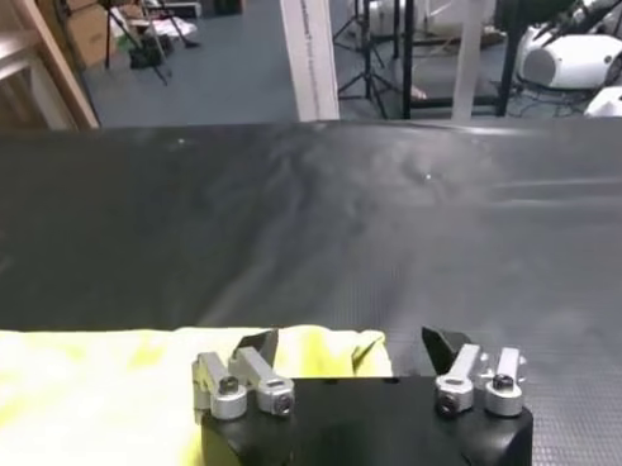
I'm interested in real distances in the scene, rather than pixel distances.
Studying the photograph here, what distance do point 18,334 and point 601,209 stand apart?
1.417ft

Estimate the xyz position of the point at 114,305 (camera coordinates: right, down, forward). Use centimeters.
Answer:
(-14.1, 5.2, 30.5)

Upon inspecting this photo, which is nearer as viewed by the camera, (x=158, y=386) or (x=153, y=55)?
(x=158, y=386)

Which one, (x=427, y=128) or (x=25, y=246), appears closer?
(x=25, y=246)

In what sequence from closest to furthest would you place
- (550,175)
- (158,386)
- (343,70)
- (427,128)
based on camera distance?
(158,386), (550,175), (427,128), (343,70)

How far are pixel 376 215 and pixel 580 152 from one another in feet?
0.709

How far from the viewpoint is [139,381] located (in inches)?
9.53

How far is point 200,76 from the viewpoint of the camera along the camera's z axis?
3.099 meters

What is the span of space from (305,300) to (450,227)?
13.2cm

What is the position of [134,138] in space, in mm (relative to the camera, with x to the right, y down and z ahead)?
(-212, -114, 513)

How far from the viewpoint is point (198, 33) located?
4032mm

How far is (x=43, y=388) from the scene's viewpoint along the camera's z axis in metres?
0.242

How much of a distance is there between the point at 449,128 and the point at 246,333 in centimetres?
31.8

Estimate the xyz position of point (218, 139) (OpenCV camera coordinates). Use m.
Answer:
(-0.105, -0.107, 0.485)

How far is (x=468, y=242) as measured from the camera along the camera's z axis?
0.313 metres

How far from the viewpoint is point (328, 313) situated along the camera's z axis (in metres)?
0.277

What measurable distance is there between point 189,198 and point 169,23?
4.209 m

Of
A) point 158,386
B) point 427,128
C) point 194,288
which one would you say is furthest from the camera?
point 427,128

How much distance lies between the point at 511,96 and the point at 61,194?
7.943 feet

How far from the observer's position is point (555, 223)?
0.317m

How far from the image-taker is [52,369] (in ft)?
0.827

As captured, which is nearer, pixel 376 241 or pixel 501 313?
pixel 501 313

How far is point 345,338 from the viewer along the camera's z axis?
23.6cm
